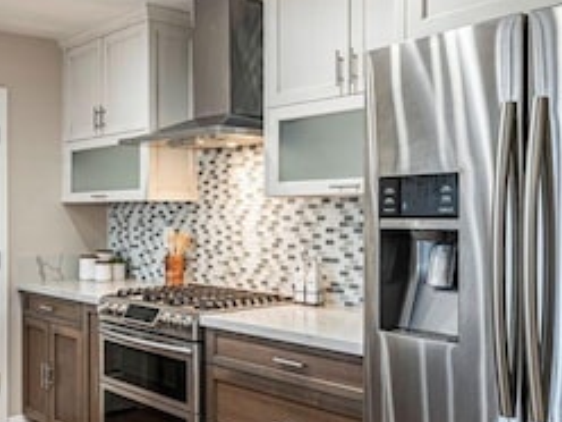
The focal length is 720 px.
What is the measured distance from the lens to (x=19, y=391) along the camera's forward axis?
416cm

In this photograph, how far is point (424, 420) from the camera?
74.6 inches

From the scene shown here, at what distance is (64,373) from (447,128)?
2.72 m

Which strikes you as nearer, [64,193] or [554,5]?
[554,5]

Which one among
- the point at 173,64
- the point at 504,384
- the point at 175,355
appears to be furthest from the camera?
the point at 173,64

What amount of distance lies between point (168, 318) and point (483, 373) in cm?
156

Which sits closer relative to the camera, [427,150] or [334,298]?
[427,150]

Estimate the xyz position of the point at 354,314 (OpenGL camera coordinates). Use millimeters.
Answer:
(285, -425, -3025)

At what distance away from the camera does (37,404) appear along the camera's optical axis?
13.2 feet

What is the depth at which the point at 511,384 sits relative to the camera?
172 centimetres

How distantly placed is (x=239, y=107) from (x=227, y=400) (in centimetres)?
132

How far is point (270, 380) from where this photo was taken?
2639 millimetres

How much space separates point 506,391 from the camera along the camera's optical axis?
1718 millimetres

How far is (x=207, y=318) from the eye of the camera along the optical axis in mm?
2893

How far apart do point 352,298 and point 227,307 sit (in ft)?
1.85

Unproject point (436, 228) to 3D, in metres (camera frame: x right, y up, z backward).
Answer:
(0.38, -0.04, -1.90)

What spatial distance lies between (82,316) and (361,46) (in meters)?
1.98

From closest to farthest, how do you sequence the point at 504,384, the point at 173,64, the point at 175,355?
the point at 504,384 < the point at 175,355 < the point at 173,64

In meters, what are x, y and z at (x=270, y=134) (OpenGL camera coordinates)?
(-0.06, 0.32, -3.09)

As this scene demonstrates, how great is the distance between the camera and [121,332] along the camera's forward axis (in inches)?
130

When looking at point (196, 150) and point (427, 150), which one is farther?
point (196, 150)

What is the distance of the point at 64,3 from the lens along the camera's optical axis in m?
3.63

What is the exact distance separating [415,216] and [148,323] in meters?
1.58
